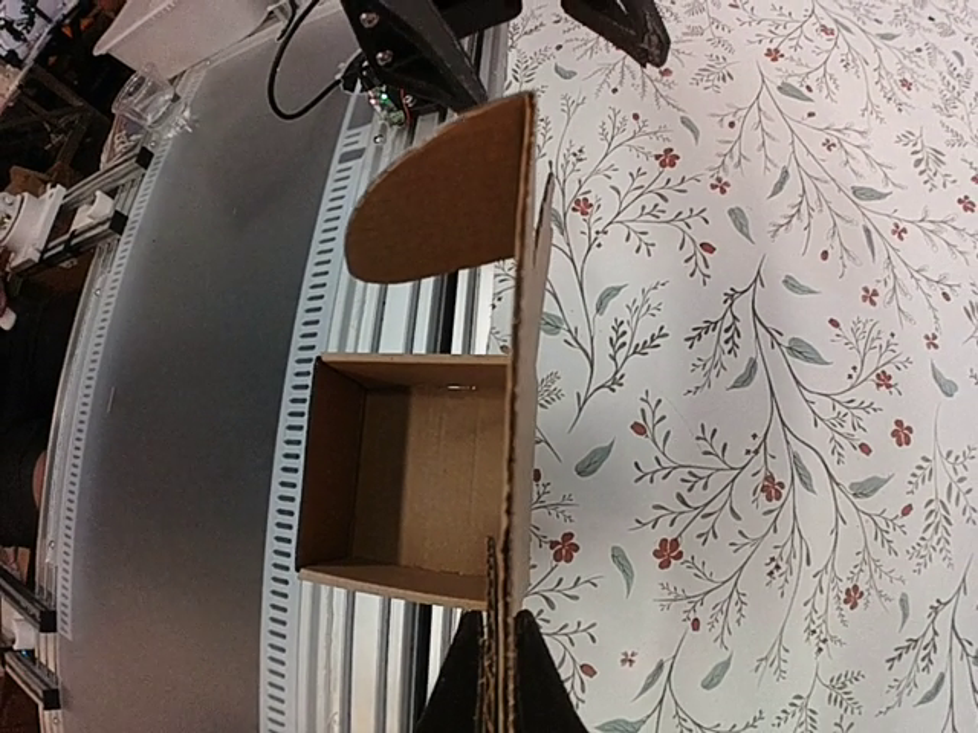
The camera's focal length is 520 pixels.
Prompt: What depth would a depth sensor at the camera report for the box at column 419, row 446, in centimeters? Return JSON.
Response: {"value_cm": 27.6}

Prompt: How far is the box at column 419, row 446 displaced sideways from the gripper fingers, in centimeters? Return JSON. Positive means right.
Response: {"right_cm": -3.9}

